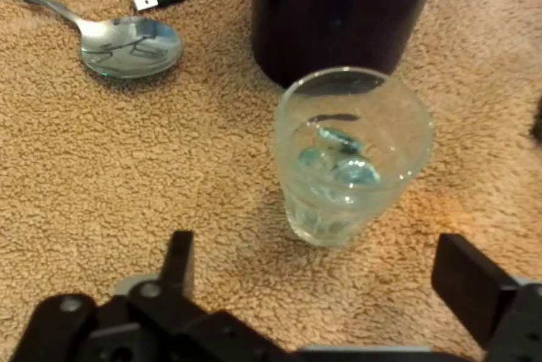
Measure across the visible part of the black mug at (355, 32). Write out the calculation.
Actual size ~ 7.5 cm
Edges: (252, 32), (411, 32)
Size in the image = 411 - 252 = 159 px
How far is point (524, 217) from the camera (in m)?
0.195
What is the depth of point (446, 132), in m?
0.213
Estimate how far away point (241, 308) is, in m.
0.178
